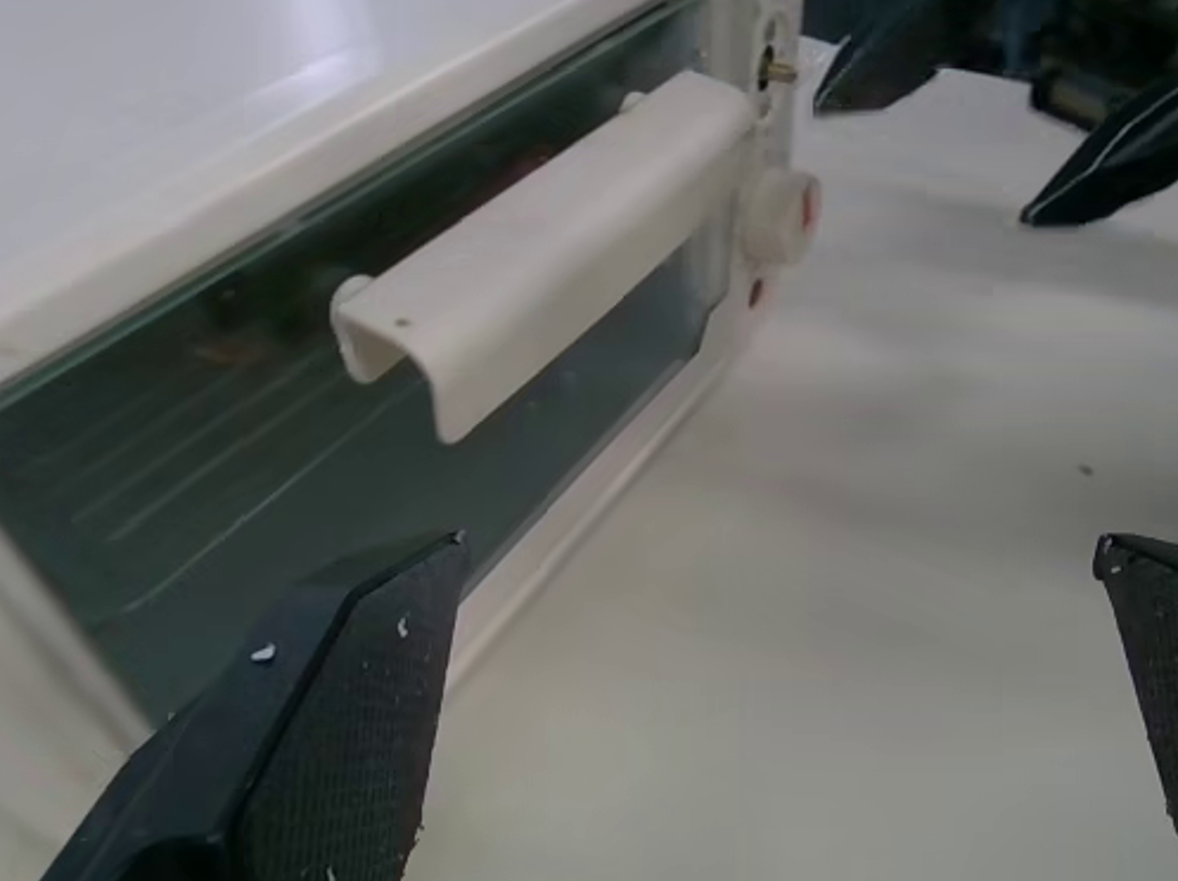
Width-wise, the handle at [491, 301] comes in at 1.4 in.
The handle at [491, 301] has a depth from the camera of 7.5 in.
